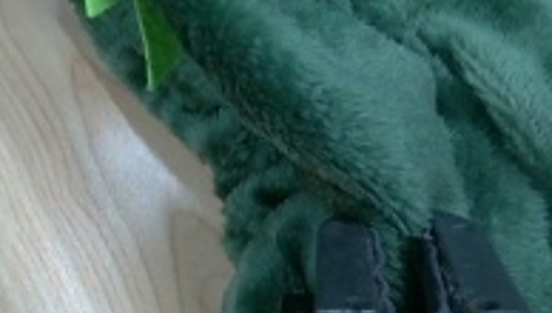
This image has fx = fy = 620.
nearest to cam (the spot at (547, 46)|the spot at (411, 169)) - The spot at (411, 169).
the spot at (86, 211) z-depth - 16.1 cm.
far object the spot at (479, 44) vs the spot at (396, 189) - The spot at (479, 44).
